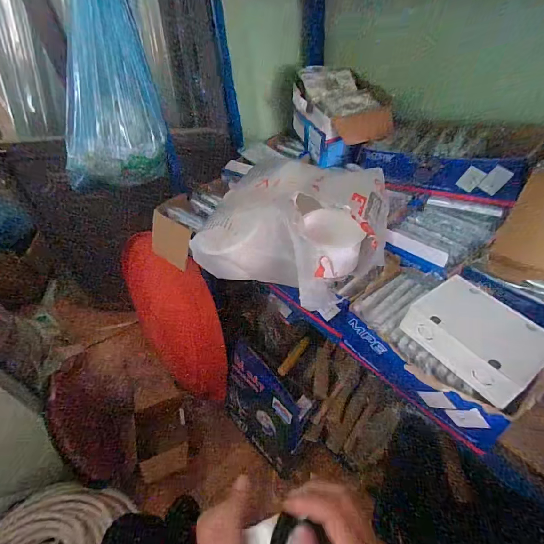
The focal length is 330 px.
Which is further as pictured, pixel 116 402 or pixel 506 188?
pixel 116 402

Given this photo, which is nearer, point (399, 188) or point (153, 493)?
point (399, 188)

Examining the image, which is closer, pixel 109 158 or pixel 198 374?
pixel 109 158

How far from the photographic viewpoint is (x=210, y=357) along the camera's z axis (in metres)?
1.203

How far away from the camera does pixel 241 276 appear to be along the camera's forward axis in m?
0.487

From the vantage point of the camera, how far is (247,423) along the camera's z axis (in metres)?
1.060

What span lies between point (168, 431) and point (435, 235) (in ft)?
3.302

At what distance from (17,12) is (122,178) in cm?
80.3

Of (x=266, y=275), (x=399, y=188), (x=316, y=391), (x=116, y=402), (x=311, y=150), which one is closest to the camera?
(x=266, y=275)

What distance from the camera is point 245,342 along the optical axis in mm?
986

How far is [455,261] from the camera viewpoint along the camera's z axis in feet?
1.694

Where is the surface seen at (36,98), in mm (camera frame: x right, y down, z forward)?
(-763, -561, 1063)

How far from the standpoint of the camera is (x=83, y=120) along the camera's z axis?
514mm

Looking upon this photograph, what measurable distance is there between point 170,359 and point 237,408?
0.310 metres

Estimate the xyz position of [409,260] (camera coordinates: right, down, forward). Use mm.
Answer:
(217, -18, 521)

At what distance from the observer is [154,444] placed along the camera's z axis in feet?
3.483

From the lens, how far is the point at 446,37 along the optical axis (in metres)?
0.674

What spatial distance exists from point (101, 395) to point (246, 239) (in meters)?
0.886

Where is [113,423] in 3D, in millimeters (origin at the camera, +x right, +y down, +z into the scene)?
(-500, 478, 1035)

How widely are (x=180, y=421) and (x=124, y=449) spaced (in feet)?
0.597

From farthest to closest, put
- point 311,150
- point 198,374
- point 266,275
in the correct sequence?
point 198,374 → point 311,150 → point 266,275

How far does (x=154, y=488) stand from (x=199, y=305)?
0.589m

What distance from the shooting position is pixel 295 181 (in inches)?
21.09
